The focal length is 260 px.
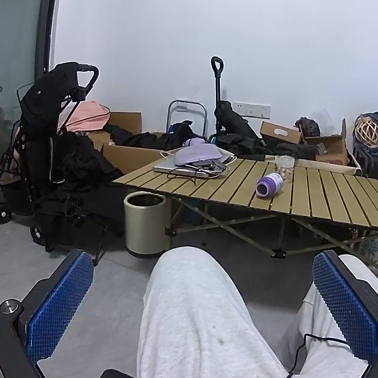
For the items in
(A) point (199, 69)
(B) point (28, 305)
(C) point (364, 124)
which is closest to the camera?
(B) point (28, 305)

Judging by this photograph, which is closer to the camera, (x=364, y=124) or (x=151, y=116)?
(x=364, y=124)

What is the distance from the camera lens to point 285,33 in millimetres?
1360

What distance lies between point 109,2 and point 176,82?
3.073ft

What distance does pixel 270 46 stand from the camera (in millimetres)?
1431

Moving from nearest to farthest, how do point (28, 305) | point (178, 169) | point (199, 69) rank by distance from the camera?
point (28, 305), point (178, 169), point (199, 69)

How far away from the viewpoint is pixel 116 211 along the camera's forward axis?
1.23 metres

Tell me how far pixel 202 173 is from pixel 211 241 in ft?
2.40

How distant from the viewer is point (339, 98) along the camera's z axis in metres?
1.36

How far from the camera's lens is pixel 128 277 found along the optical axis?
119.8 cm

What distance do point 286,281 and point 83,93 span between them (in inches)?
52.94

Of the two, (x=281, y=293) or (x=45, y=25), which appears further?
(x=45, y=25)

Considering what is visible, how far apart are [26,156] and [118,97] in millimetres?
980

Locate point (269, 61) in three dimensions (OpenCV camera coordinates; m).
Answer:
(0.508, -0.814, 1.467)

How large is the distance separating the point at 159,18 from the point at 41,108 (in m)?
1.15

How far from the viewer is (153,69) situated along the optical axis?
175.7cm

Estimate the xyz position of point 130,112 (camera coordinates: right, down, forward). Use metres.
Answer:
(-0.458, -0.591, 1.937)

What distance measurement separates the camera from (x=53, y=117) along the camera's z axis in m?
1.03

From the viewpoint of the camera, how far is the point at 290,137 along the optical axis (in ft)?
4.01

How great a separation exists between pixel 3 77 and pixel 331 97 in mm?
2242

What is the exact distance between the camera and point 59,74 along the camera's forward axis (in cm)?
100.2

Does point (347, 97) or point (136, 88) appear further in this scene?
point (136, 88)

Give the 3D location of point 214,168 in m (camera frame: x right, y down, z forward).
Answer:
(0.090, -0.071, 0.896)
